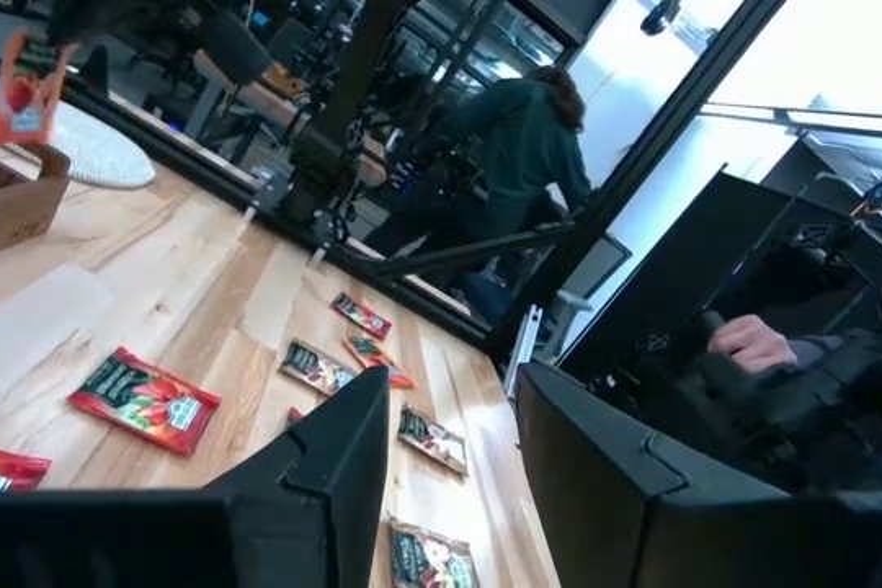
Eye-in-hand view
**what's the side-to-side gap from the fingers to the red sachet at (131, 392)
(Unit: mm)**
Left by 182mm.

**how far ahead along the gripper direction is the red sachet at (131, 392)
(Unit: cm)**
About 18.9cm.

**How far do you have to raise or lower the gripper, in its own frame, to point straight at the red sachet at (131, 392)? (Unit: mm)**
Down by 110mm.

